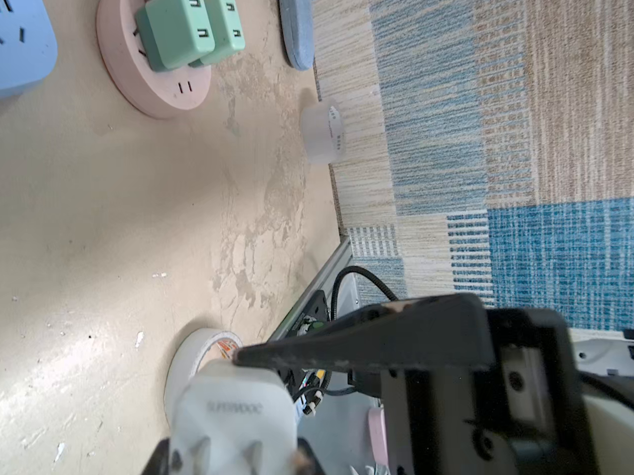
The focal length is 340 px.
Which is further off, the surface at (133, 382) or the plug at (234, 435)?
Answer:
surface at (133, 382)
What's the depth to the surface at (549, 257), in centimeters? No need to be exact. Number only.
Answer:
68
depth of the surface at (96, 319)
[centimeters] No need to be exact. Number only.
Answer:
20
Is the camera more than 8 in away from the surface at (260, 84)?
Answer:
Yes.
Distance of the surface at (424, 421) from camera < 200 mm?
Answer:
Yes.
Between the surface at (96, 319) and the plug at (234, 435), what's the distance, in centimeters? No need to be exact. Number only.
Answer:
18
